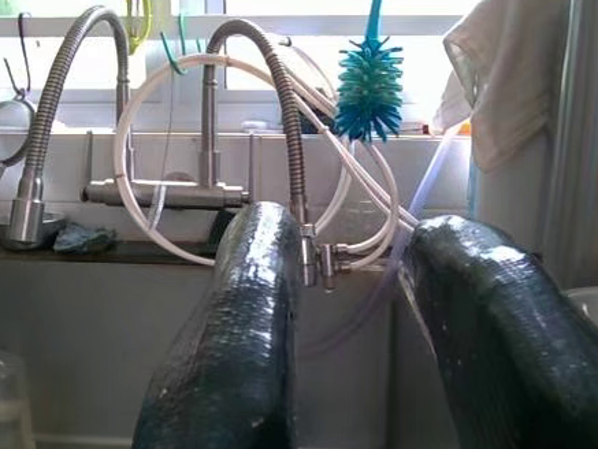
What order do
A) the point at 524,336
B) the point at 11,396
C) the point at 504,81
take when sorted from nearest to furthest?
1. the point at 524,336
2. the point at 504,81
3. the point at 11,396

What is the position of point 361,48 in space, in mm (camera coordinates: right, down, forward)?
(54, -151, 471)

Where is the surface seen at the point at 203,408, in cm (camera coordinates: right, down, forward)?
(-1.0, 1.8, 5.4)

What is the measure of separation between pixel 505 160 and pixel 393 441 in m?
0.293

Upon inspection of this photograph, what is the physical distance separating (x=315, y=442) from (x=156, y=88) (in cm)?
43.2

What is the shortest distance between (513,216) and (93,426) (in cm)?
51.0

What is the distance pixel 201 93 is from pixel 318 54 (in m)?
0.141

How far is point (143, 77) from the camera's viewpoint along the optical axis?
1.983 feet

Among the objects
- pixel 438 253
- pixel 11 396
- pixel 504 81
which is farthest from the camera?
pixel 11 396

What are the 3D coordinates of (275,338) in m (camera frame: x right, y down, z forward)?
(-0.003, 0.013, 0.062)

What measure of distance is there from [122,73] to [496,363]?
1.922 ft

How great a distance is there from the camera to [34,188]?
16.73 inches

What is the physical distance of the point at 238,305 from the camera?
6.5cm

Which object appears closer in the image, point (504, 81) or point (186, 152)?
point (504, 81)

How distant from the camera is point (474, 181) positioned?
50.7cm

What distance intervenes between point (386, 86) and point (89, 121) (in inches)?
16.48

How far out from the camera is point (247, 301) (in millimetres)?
65

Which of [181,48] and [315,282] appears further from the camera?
[181,48]

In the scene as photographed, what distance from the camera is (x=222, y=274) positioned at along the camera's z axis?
0.241 feet

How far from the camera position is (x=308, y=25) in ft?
2.010

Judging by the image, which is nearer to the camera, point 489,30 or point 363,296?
point 489,30

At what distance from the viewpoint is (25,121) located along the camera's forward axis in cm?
62.7

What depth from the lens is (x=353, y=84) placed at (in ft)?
1.519
